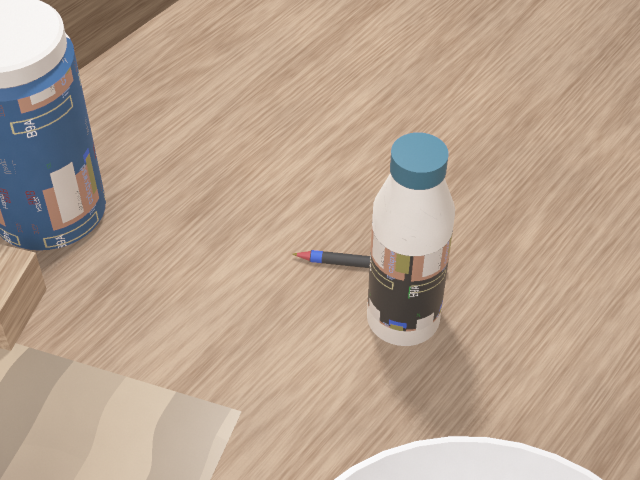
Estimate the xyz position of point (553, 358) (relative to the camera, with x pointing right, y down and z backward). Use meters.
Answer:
(0.140, 0.071, -0.654)

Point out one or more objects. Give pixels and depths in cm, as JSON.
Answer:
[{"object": "bottle", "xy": [410, 242], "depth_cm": 58.8}]

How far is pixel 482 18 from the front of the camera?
87.0 centimetres

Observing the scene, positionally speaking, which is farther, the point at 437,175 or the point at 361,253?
the point at 361,253

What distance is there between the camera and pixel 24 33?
0.613 metres

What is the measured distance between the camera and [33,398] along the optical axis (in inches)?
24.96

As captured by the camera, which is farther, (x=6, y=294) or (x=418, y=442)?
(x=6, y=294)

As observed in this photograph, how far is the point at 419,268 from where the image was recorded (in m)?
0.604

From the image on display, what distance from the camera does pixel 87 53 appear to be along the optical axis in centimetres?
225.5

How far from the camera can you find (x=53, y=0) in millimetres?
2373

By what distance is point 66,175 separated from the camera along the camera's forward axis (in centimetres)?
66.4

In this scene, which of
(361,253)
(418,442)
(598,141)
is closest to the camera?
(418,442)

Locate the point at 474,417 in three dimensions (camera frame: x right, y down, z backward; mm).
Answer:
(89, 102, -627)

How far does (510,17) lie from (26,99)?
0.423 m

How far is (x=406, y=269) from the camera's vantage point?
0.605m

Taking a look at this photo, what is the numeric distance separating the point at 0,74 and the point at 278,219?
212 millimetres

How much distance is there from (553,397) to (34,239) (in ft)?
1.103

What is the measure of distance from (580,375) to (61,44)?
1.173ft
